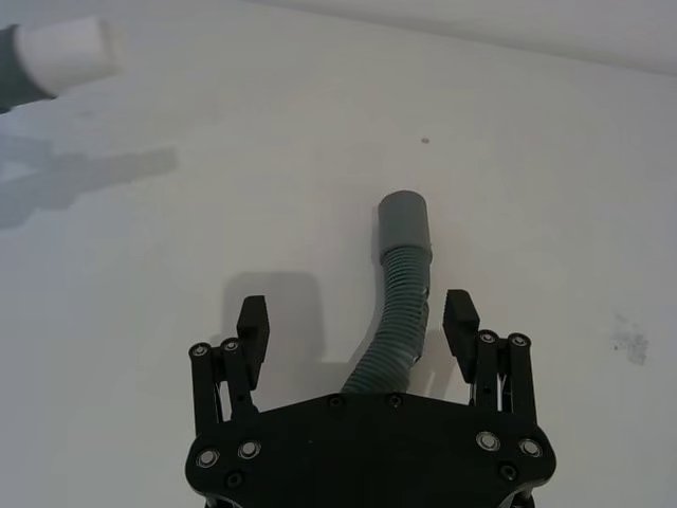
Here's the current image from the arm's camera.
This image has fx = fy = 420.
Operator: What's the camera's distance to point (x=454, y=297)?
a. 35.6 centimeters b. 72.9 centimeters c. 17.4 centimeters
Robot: c
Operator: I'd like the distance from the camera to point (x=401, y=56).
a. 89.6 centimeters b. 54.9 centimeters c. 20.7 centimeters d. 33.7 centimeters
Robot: d
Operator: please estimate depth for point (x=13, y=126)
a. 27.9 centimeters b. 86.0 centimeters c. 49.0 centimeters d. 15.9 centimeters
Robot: a
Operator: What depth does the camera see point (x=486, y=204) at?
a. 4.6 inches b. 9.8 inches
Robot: b
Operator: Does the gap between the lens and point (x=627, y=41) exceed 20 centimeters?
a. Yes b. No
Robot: a
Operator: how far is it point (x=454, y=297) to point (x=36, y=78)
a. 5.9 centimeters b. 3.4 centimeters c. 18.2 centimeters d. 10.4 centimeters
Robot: c
